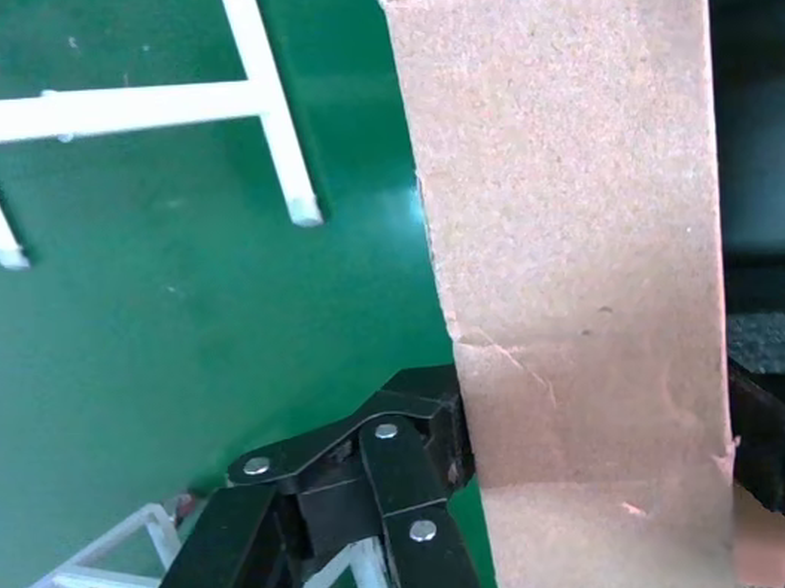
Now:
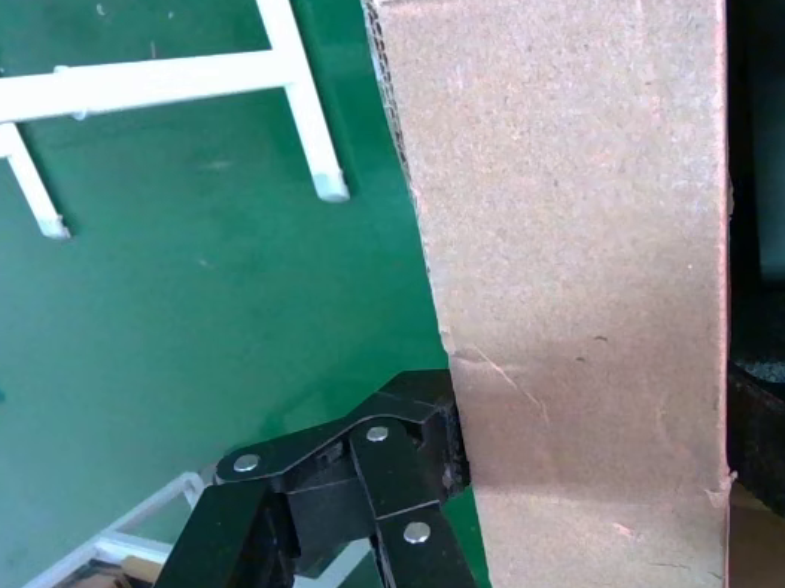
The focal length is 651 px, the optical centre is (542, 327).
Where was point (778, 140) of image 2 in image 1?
[734, 138]
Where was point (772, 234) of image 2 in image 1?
[732, 219]
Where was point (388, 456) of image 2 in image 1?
on the gripper
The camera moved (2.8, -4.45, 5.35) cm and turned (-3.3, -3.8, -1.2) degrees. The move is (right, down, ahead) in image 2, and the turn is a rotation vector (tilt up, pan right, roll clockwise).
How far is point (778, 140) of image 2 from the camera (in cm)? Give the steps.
Match in image 1: (734, 138)
Lens distortion: small
With the camera's turn undone = (734, 138) rotated by (3.3, 3.8, 1.2) degrees = (791, 96)
Disparity in y = 96 - 140 = -44 px
Pixels from centre = 96 - 327 = -231 px
Depth = (focal length * move down - pixels from centre * move ahead) / disparity = (651 * (-4.45) - (-231) * 5.35) / (-44) = (-2896.95 - (-1235.85)) / (-44) = -1661.1 / (-44) = 37.8 cm
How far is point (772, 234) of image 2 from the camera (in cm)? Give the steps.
Match in image 1: (732, 219)
Lens distortion: small
With the camera's turn undone = (732, 219) rotated by (3.3, 3.8, 1.2) degrees = (785, 182)
Disparity in y = 182 - 234 = -52 px
Pixels from centre = 182 - 327 = -145 px
Depth = (focal length * move down - pixels from centre * move ahead) / disparity = (651 * (-4.45) - (-145) * 5.35) / (-52) = (-2896.95 - (-775.75)) / (-52) = -2121.2 / (-52) = 40.8 cm
